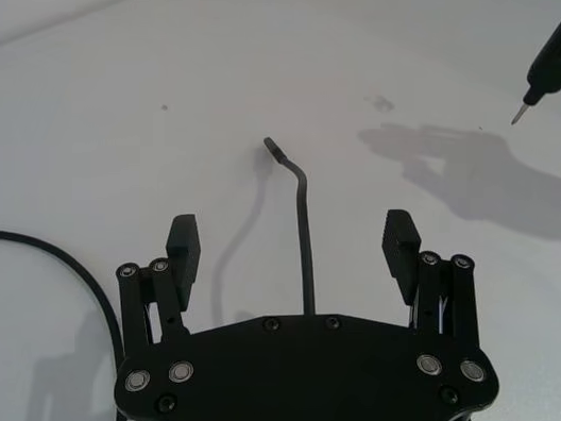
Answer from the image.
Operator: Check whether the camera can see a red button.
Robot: No
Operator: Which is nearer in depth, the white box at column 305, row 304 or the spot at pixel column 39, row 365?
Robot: Not in the image
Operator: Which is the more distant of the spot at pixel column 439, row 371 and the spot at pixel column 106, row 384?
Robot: The spot at pixel column 106, row 384
